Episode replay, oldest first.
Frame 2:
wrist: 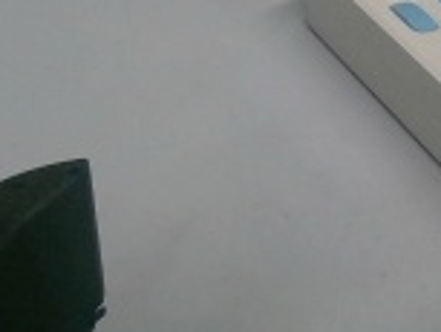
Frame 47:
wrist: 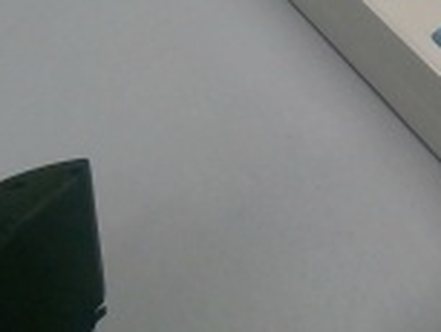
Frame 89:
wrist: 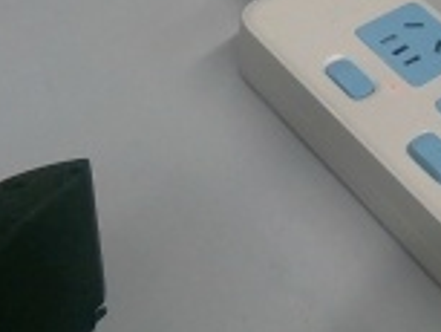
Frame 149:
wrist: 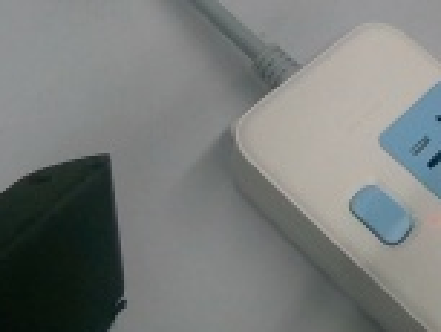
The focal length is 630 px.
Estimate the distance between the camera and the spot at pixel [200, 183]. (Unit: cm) 20.9cm
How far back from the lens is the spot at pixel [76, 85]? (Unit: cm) 22.8cm
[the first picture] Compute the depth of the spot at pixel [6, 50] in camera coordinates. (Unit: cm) 23.5cm
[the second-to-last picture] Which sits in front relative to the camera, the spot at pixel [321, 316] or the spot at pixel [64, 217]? The spot at pixel [64, 217]
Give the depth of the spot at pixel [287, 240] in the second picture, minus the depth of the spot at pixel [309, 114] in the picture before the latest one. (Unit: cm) -3.9cm
